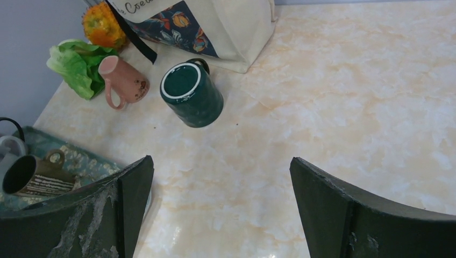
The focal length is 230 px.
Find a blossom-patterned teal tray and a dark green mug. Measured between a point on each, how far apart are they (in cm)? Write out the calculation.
Blossom-patterned teal tray: pixel (86, 165), depth ~ 45.9 cm
Dark green mug: pixel (190, 94), depth ~ 35.3 cm
Offset across the image ~ 25.7 cm
Depth offset = 45.9 - 35.3 = 10.6 cm
Total distance = sqrt(offset across the image**2 + depth offset**2) = sqrt(25.7**2 + 10.6**2) = 27.8 cm
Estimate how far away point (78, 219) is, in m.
0.07
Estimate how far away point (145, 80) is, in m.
0.50
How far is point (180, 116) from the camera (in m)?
0.40
